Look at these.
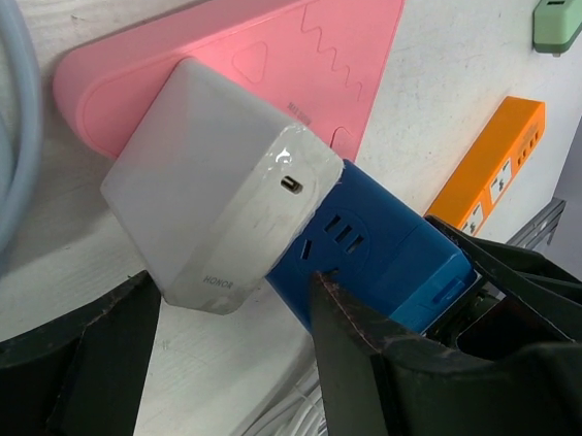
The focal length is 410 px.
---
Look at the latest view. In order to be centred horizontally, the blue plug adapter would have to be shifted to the left.
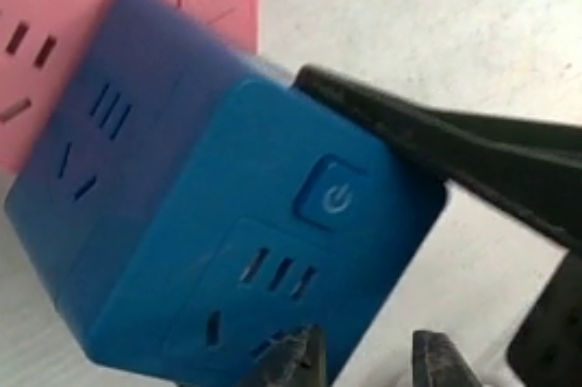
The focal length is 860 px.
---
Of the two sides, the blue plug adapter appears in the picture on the left.
